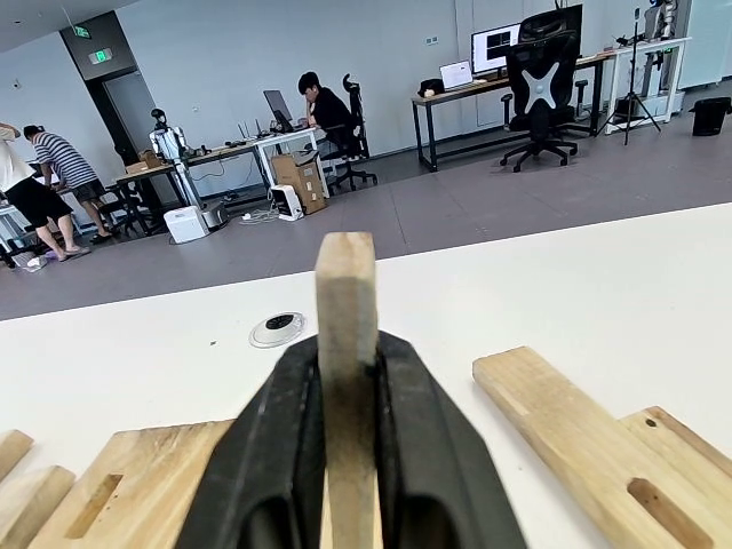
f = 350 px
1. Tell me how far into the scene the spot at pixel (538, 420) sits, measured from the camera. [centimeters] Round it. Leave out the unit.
17
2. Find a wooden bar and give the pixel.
(347, 309)
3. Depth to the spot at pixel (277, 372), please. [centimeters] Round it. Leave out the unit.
7
